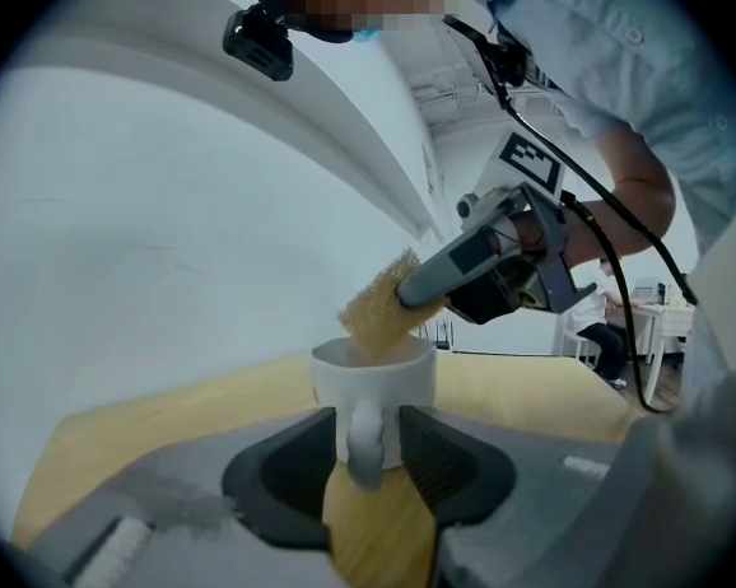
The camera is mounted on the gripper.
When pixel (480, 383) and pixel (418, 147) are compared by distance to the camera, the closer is pixel (480, 383).
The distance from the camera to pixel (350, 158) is 72 centimetres.
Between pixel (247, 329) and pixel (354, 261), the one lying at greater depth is pixel (354, 261).
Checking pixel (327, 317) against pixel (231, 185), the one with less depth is pixel (231, 185).
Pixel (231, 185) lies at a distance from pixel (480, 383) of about 57 centimetres.
